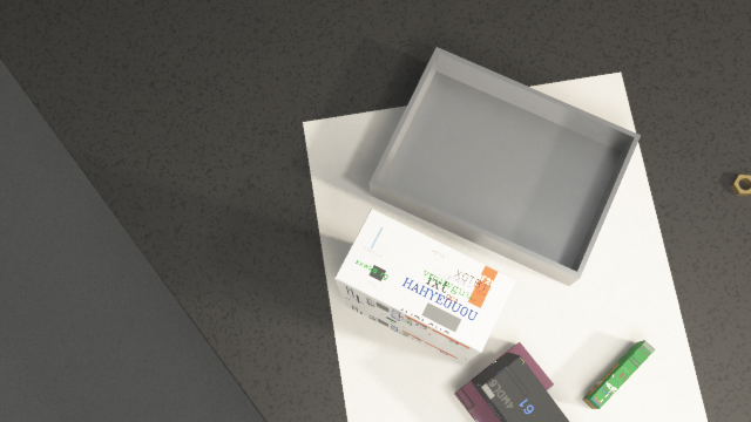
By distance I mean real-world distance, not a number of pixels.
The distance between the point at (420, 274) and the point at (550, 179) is 256 mm.
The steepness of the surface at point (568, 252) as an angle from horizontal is 0 deg.
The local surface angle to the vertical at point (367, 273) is 90 deg.
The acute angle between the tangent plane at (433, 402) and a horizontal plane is 0 deg.
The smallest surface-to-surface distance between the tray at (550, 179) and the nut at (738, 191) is 109 mm.
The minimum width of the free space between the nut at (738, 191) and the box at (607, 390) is 185 mm.
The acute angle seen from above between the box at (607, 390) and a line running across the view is 44 deg.
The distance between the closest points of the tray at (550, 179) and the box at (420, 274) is 49 mm.
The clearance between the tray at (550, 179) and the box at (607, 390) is 82 mm.
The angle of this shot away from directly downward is 14 deg.
